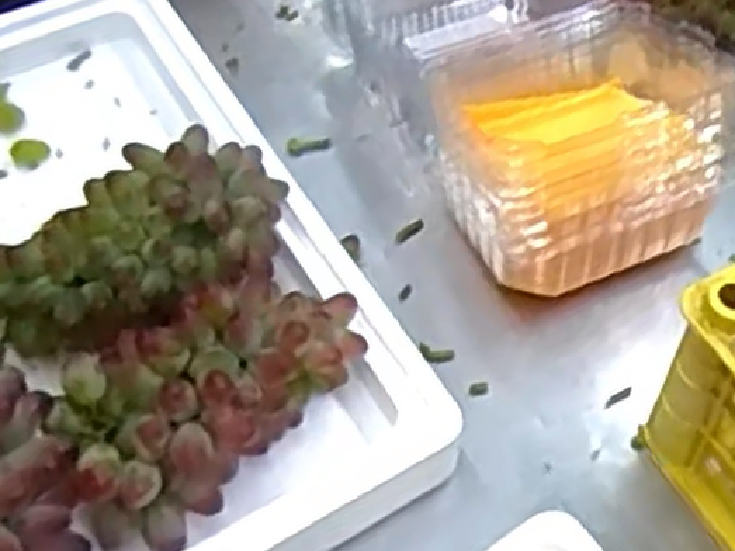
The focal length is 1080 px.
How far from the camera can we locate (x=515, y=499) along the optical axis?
606 mm

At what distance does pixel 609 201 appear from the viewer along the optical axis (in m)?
0.616

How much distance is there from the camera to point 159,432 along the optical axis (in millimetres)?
532

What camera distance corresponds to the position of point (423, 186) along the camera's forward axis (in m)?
0.740

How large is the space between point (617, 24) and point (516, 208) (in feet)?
0.664

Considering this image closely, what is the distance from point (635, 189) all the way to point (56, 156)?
38.2 cm

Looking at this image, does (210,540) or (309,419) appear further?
(309,419)

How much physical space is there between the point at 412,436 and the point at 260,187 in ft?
0.554

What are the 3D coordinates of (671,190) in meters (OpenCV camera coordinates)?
(0.179, -0.050, 0.623)

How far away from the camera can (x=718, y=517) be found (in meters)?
0.601

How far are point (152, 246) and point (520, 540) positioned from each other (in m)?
0.248

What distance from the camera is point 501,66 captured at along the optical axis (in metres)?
0.713

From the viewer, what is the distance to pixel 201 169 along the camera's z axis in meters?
0.611

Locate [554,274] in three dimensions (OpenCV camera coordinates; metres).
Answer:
(0.114, -0.001, 0.651)

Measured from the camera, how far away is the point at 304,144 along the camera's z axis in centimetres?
75.6

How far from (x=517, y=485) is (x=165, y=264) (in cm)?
22.9

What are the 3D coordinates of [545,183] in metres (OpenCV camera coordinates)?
(0.097, -0.050, 0.578)

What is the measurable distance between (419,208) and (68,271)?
23.9 centimetres

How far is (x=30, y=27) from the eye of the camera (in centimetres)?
77.8
